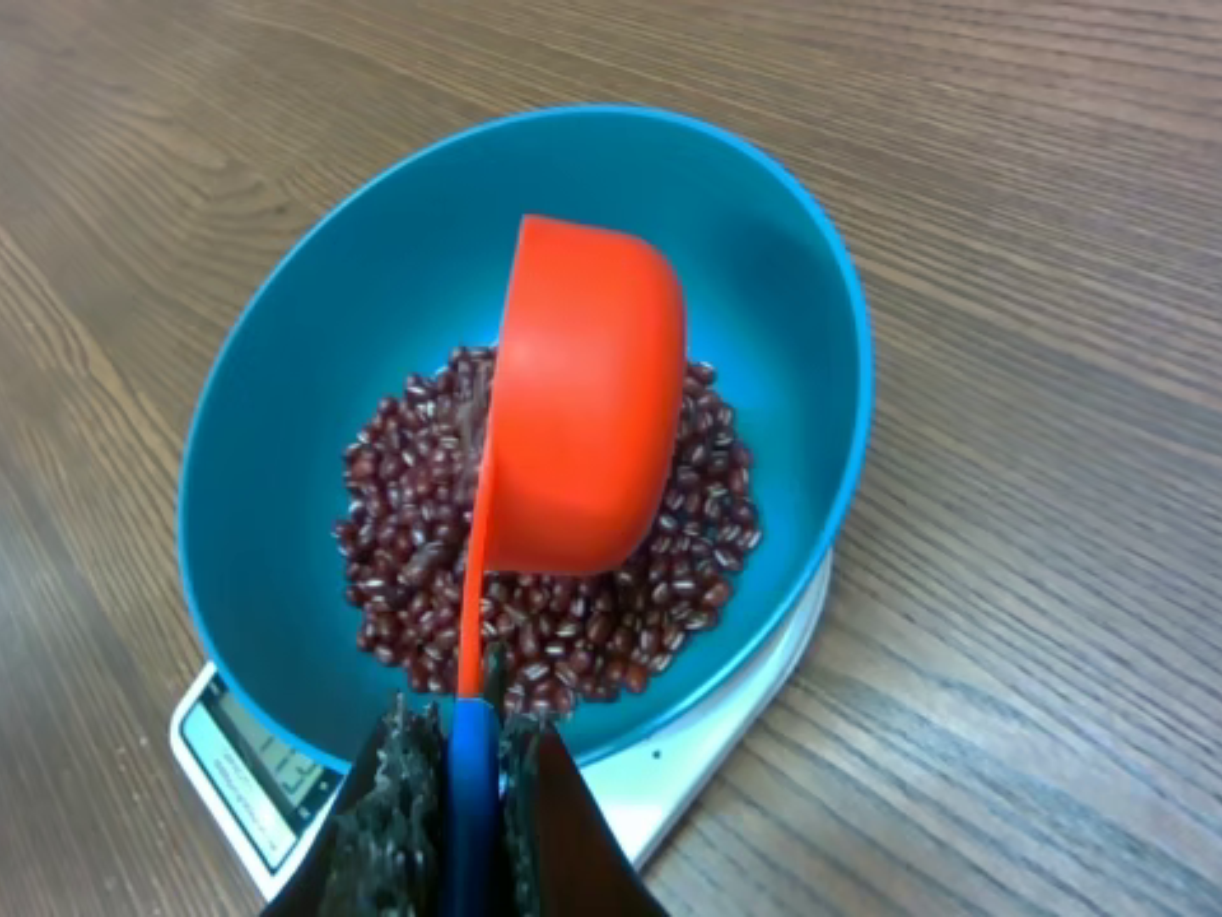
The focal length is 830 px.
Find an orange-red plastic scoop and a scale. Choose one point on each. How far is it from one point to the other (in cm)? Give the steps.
Orange-red plastic scoop: at (591, 334), depth ~ 13.9 cm
Scale: at (263, 785), depth ~ 26.8 cm
Gap across the image ~ 15.7 cm
Depth gap = 26.8 - 13.9 = 12.9 cm
Straight-line distance = sqrt(gap across the image**2 + depth gap**2) = sqrt(15.7**2 + 12.9**2) = 20.3 cm
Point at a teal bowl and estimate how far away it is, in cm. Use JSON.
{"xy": [383, 294], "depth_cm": 25.4}
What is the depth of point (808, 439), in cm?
19.5
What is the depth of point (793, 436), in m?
0.207
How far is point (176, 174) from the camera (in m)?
0.481
